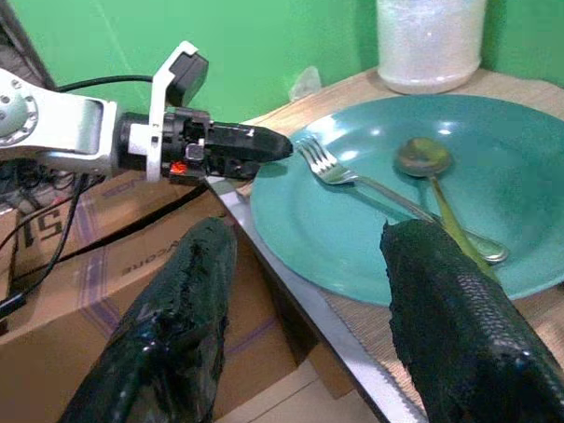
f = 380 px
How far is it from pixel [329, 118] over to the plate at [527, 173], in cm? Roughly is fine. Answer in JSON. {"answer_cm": 17}
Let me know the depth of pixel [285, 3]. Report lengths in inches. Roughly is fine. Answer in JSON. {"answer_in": 17}
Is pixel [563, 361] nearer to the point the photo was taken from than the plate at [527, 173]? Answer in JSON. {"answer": true}
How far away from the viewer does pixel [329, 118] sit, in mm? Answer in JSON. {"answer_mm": 353}
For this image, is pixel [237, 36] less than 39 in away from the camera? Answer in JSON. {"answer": true}
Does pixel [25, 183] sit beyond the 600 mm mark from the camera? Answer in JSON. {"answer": true}
